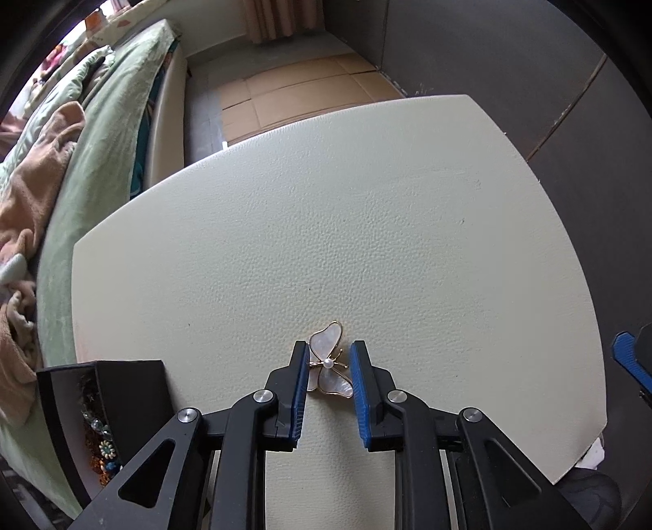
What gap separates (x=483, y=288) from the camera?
0.441 ft

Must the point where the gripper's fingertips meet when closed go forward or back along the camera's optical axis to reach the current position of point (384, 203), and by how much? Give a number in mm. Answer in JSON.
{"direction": "forward", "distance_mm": 20}

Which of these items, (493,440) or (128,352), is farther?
(128,352)

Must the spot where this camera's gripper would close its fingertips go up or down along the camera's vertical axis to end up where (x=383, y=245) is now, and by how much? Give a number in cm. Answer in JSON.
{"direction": "up", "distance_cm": 5.7}

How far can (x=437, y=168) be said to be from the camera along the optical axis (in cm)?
15.4

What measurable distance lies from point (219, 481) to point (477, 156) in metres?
0.237

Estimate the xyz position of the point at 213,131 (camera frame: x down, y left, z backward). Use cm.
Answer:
(-57.3, 43.0, -75.5)

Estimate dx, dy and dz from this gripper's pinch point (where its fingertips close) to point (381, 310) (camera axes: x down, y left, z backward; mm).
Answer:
(-19, -30, -6)

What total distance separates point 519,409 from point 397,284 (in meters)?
0.124

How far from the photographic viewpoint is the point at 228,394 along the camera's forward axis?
5.11 inches

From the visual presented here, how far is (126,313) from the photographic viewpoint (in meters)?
0.143

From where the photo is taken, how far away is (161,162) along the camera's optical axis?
0.442 meters

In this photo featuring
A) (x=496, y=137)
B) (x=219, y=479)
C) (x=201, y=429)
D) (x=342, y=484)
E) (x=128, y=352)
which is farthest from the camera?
(x=496, y=137)

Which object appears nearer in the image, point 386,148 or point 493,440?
point 493,440

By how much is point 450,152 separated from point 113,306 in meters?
0.290

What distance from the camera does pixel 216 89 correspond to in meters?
0.830

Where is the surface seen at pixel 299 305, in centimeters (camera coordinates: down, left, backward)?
(1.3, 1.5, -14.0)

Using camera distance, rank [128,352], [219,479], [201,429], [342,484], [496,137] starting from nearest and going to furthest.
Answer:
1. [219,479]
2. [201,429]
3. [342,484]
4. [128,352]
5. [496,137]

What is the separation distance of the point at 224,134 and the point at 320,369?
0.930 metres

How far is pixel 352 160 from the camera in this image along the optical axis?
0.159 metres

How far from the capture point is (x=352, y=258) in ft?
0.472

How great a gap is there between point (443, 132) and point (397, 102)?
0.166 feet

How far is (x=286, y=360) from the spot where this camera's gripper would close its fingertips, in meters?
0.024

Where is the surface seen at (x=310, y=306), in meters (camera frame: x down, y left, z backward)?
(0.013, 0.009, -0.139)

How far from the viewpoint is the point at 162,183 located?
0.167m

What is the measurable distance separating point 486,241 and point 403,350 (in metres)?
0.091

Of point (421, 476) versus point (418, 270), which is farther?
point (418, 270)
